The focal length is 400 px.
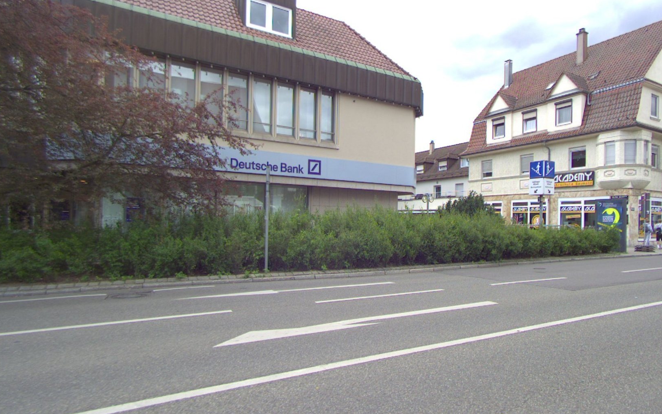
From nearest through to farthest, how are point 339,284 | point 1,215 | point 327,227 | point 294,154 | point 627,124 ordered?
point 339,284 → point 1,215 → point 327,227 → point 294,154 → point 627,124

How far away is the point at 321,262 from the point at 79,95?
6932mm

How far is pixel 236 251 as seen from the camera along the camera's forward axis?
10.6 m

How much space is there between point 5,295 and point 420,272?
9.23 metres

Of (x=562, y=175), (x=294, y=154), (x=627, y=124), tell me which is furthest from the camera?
(x=562, y=175)

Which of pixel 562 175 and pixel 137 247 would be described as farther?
pixel 562 175

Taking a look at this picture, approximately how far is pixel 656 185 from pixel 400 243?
78.5 feet

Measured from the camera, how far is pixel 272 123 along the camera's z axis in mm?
16604

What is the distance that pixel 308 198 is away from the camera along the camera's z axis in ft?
59.6

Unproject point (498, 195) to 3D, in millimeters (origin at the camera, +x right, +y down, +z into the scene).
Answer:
(13858, -935, 32520)

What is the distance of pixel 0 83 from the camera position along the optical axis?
34.1 ft

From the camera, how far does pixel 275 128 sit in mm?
17106

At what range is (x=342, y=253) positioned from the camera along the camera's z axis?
12.0 metres

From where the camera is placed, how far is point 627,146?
24.2m

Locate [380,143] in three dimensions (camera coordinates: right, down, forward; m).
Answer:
(2.37, -2.92, 19.16)

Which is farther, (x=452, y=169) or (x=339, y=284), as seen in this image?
(x=452, y=169)

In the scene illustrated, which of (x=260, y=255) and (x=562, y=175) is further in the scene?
(x=562, y=175)

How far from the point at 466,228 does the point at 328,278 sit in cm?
612

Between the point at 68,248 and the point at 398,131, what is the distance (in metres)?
14.6

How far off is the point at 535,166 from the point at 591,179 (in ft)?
38.1

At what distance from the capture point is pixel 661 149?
2634 centimetres

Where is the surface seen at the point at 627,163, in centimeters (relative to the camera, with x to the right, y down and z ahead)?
(1839, -261, 2409)

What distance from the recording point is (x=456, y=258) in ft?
43.6
